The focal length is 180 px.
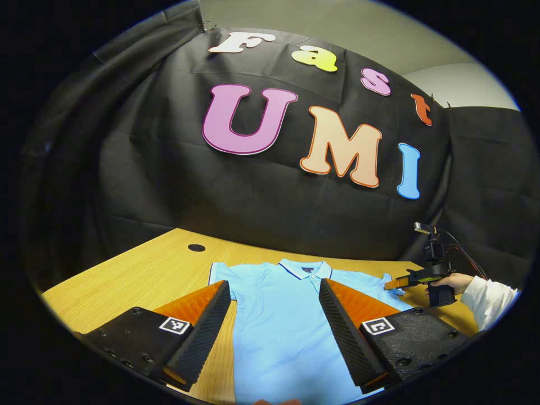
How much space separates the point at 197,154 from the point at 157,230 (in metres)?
0.368

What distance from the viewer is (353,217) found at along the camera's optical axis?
2.084 ft

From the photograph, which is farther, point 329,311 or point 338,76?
point 338,76

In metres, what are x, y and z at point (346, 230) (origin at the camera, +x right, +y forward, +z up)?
(0.294, 0.642, -0.121)

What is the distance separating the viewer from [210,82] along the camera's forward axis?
20.79 inches

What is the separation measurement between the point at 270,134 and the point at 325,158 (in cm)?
21.6

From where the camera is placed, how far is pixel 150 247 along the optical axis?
0.420m

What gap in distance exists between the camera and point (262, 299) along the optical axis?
1.064ft

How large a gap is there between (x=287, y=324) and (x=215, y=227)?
1.537 feet

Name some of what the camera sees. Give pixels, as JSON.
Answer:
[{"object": "bare pale wall", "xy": [312, 22]}]

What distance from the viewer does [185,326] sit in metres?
0.062

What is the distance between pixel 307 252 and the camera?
25.78 inches

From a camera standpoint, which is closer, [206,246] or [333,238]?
[206,246]

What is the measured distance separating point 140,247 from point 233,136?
0.498 meters

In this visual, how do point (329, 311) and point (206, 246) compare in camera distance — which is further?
point (206, 246)

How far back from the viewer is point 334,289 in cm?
11.9

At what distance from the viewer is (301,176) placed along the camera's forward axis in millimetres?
606

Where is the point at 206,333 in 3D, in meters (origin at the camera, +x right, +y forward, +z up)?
(-0.038, 0.072, -0.085)
